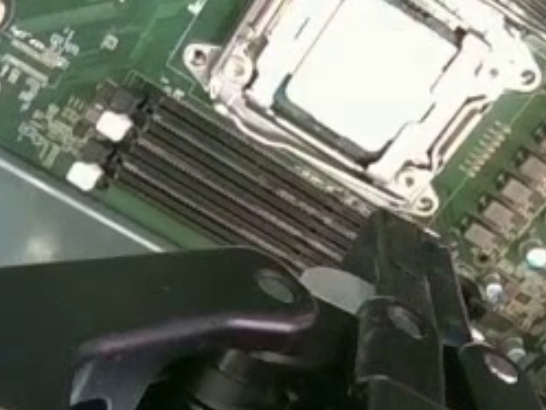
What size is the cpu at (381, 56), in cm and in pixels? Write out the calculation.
True size ≈ 4.5 cm
Edge pixels: (331, 132), (409, 15)
Size in pixels = √((409 - 331)² + (132 - 15)²) = 141 px
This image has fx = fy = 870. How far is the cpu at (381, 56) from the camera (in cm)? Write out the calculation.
Distance from the camera = focal length × true size / size in pixels = 870 × 4.5 / 141 = 27.8 cm
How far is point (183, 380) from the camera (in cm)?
10.7
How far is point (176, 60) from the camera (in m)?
0.29
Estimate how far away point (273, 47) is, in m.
0.28
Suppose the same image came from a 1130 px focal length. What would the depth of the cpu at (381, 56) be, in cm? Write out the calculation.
Distance from the camera = focal length × true size / size in pixels = 1130 × 4.5 / 141 = 36.1 cm
